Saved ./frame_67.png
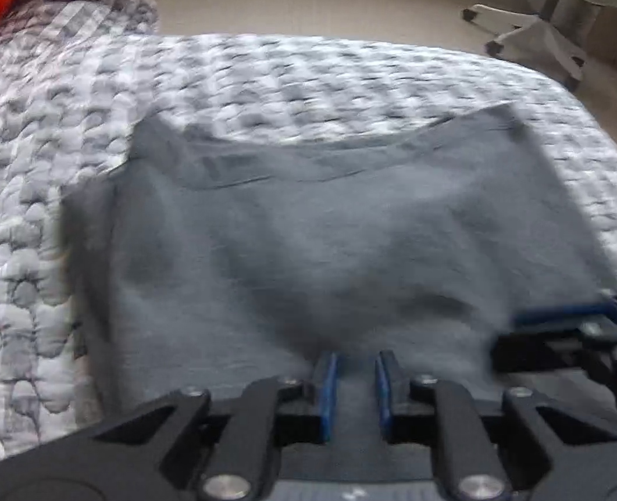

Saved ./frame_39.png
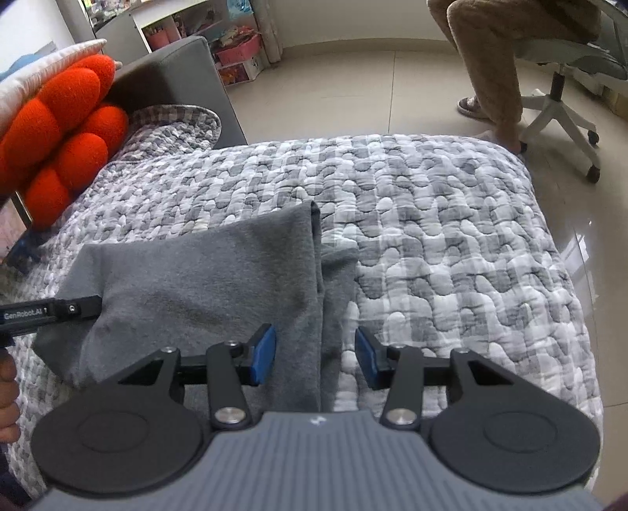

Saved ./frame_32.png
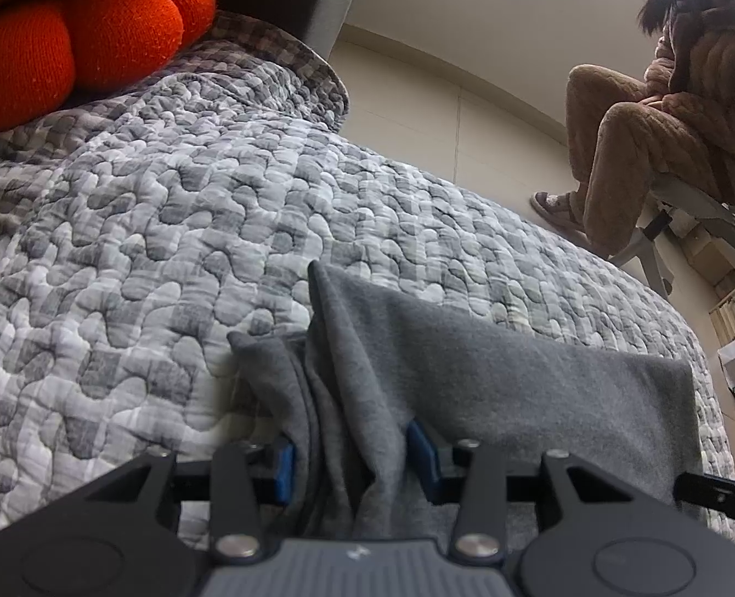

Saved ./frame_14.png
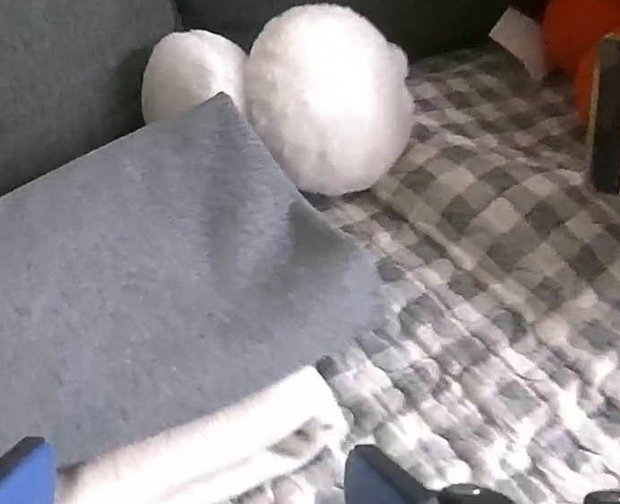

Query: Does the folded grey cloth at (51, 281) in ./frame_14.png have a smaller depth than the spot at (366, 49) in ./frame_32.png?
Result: yes
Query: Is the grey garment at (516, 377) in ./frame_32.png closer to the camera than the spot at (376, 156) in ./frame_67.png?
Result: yes
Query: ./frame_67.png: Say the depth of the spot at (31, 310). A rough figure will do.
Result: 17 cm
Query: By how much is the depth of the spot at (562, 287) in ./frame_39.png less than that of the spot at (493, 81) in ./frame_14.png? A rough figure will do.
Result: 33 cm
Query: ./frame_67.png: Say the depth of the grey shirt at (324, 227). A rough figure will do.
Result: 20 cm
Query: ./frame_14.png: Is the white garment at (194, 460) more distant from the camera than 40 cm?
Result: no
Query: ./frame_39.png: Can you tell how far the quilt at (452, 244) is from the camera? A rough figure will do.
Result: 21 cm
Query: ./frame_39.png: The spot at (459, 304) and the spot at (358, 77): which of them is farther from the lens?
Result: the spot at (358, 77)
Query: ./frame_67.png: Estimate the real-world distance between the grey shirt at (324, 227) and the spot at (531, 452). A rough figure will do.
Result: 15 cm
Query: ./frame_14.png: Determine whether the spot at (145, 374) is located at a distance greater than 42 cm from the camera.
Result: no
